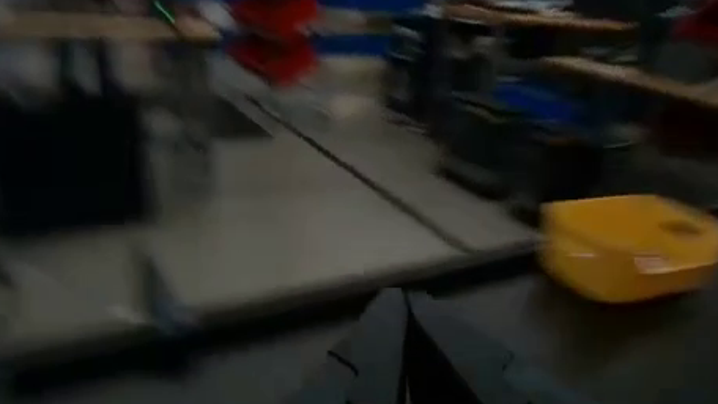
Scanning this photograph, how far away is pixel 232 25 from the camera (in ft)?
11.152

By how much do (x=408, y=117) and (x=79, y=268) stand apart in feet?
8.338

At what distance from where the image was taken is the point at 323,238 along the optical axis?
2.310 meters

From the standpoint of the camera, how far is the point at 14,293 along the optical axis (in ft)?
5.711

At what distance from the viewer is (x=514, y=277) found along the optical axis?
0.481 meters

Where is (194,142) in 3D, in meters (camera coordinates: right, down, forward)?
(-0.886, -0.319, 2.751)

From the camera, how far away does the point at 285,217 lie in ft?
8.111

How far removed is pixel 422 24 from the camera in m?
3.596

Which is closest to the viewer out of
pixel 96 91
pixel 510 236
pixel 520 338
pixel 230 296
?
pixel 520 338

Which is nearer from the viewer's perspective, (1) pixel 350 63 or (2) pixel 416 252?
(2) pixel 416 252

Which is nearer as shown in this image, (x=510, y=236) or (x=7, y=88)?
(x=7, y=88)

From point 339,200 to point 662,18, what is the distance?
238.5 centimetres

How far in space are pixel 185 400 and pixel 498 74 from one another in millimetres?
3352

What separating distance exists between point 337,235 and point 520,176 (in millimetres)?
1075

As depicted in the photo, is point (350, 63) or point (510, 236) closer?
point (510, 236)

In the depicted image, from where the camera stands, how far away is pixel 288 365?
1.122 ft

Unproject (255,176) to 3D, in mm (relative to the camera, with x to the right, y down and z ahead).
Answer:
(-590, -141, 2919)

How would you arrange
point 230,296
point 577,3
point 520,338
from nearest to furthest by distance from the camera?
point 520,338 → point 230,296 → point 577,3

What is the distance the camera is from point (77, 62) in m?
2.317

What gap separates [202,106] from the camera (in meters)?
2.519

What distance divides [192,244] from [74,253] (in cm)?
45.7

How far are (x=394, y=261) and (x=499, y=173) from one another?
1.004m

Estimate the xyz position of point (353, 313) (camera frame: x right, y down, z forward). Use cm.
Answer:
(-0.5, 8.9, 40.3)
